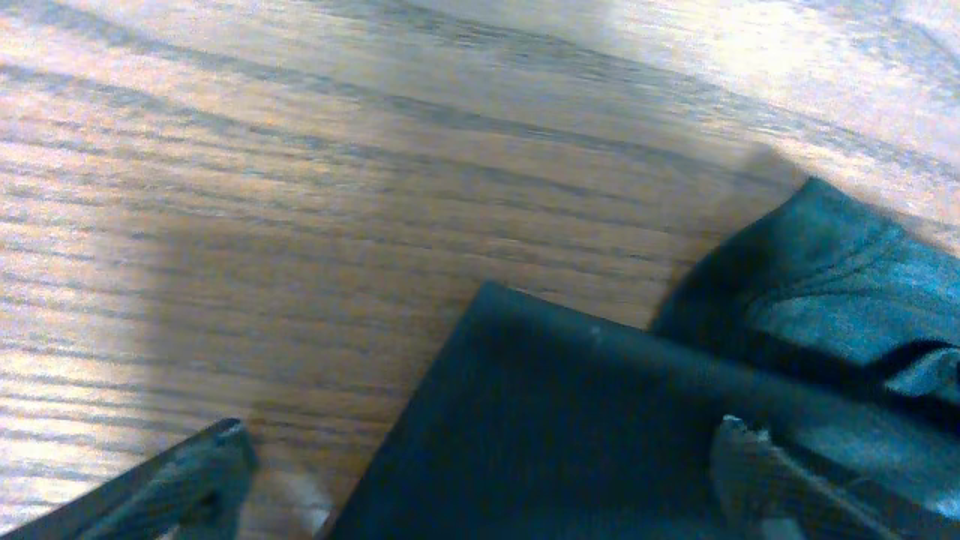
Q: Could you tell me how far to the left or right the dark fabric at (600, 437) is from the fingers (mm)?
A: 27 mm right
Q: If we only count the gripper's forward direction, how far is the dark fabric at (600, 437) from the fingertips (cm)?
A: ~0.9 cm
